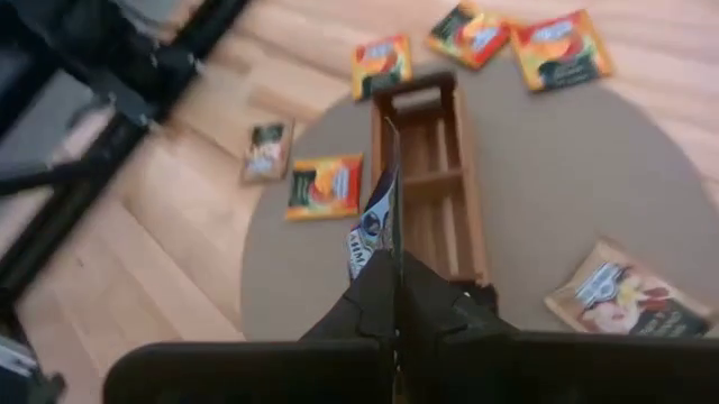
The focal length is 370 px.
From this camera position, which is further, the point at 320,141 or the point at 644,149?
the point at 320,141

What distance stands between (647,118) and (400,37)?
24.4cm

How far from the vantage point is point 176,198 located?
44.6 cm

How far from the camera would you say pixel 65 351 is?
1.383 ft

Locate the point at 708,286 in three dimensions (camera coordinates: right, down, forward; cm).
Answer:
(21.8, 5.1, 22.3)

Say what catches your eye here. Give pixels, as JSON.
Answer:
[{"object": "blue-and-white tea sachet", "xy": [376, 222]}]

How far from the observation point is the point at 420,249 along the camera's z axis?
0.970 feet

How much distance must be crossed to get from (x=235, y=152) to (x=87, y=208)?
25.0 cm

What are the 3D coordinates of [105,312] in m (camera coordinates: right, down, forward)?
(-0.293, 0.127, 0.421)

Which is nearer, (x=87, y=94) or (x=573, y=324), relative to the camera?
(x=573, y=324)

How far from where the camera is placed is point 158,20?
62.0cm

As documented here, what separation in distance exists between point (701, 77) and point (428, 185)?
0.718 feet

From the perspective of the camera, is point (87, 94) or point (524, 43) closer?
point (524, 43)

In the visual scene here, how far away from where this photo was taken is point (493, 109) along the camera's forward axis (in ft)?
1.075

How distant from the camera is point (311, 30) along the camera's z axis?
46.7 cm

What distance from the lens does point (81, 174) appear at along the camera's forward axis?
1.568 ft

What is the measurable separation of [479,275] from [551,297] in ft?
0.211

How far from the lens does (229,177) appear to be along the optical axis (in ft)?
1.391
